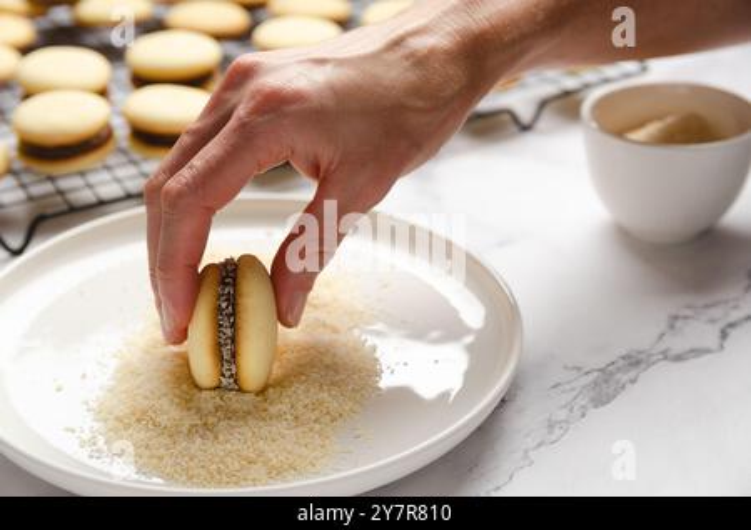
How wide should I open the fingers to get around the baked cookie on rack at x=64, y=130 (mm)?

Roughly 48 mm.

Is the pile of shredded coconut the larger one, or is the sandwich cookie at x=234, y=327?

The pile of shredded coconut.

How long is the round cookie at x=254, y=324 from one end to the other (mm)?

Roughly 51 mm.

How far into the scene is the baked cookie on rack at x=64, y=130, counting from the camera (mm)?

Roughly 799 mm.

